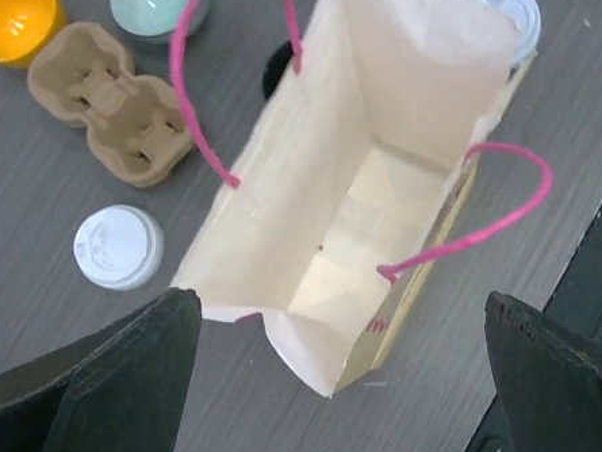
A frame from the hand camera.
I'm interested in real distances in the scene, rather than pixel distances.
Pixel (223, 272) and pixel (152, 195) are 315 millimeters apart.
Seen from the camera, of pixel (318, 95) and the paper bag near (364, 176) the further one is the paper bag near (364, 176).
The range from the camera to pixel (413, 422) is 487 millimeters.
